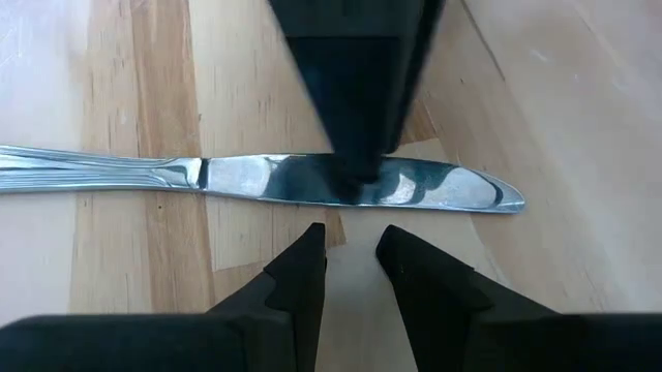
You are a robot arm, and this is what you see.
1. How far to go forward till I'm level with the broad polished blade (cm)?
0.6cm
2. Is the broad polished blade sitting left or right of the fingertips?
left
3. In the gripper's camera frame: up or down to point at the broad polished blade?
up
